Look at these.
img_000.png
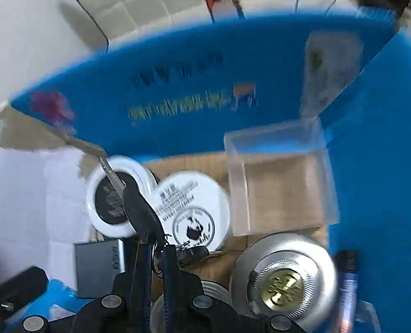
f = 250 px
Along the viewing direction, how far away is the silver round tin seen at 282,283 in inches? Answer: 5.1 inches.
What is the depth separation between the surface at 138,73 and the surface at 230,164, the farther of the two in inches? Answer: 2.1 inches.
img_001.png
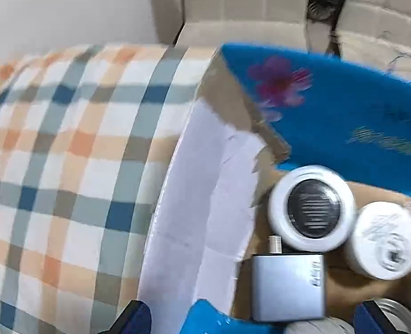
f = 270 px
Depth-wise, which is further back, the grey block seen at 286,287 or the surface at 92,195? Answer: The surface at 92,195.
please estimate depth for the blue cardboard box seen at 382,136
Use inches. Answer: 7.5 inches.
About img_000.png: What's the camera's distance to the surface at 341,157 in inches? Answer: 7.1 inches.
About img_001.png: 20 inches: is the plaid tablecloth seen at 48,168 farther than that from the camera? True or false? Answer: False.
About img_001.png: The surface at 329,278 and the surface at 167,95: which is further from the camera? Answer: The surface at 167,95.
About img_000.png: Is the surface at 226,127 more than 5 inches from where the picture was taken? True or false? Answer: True.
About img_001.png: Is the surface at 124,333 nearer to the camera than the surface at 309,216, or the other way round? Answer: The surface at 124,333.
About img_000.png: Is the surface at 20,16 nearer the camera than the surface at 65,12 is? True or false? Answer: True.
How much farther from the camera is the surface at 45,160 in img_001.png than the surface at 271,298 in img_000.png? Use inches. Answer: 6.6 inches.
